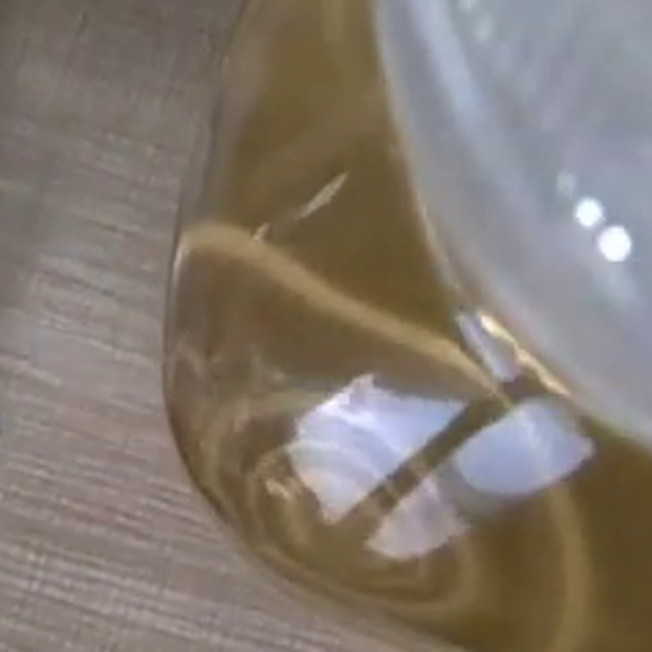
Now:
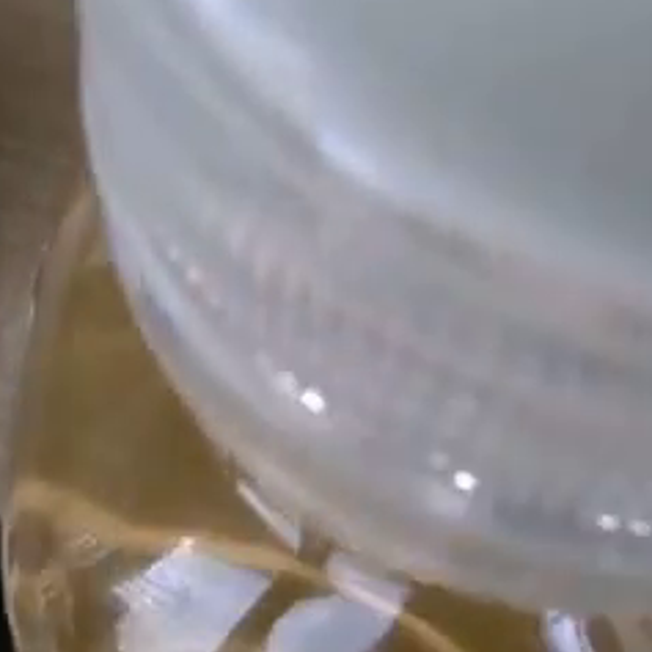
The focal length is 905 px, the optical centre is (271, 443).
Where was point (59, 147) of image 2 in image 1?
out of view
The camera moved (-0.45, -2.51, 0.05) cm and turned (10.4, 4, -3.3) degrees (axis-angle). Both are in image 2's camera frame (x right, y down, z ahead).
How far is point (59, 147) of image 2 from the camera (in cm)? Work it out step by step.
Same point in image 1: out of view, so can't triangulate
Estimated depth ≈ 23.2 cm
